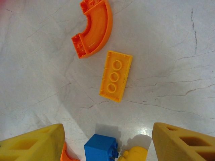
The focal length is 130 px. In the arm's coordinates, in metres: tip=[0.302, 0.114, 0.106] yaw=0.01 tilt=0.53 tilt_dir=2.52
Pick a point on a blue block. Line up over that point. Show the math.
Blue block: at (101, 147)
Going straight down, the gripper lands at: (137, 96)
Error right in the picture ≈ -0.045 m
Error up in the picture ≈ -0.073 m
Picture right, in the arm's axes = (cos(yaw), sin(yaw)) = (cos(0.01), sin(0.01)) = (1.000, 0.010)
Picture up, in the arm's axes = (-sin(yaw), cos(yaw)) = (-0.010, 1.000)
Move = error right × picture right + error up × picture up = -0.045 × (1.000, 0.010) + (-0.073) × (-0.010, 1.000) = (-0.044, -0.073) m
Target = tip + move = (0.302, 0.114) + (-0.044, -0.073) = (0.258, 0.041) m
Length of the move = √((-0.044)² + (-0.073)²) = 0.085 m
Lined up before the move (within 0.02 m)? 0.085 ≥ 0.02, so no
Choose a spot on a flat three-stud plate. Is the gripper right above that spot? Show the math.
Flat three-stud plate: at (115, 75)
Going straight down, the gripper lands at: (137, 96)
Error right in the picture ≈ -0.028 m
Error up in the picture ≈ 0.029 m
Picture right, in the arm's axes = (cos(yaw), sin(yaw)) = (cos(0.01), sin(0.01)) = (1.000, 0.010)
Picture up, in the arm's axes = (-sin(yaw), cos(yaw)) = (-0.010, 1.000)
Move = error right × picture right + error up × picture up = -0.028 × (1.000, 0.010) + 0.029 × (-0.010, 1.000) = (-0.028, 0.029) m
Target = tip + move = (0.302, 0.114) + (-0.028, 0.029) = (0.274, 0.143) m
Length of the move = √((-0.028)² + 0.029²) = 0.040 m
Lined up (within 0.02 m)? 0.040 ≥ 0.02, so no
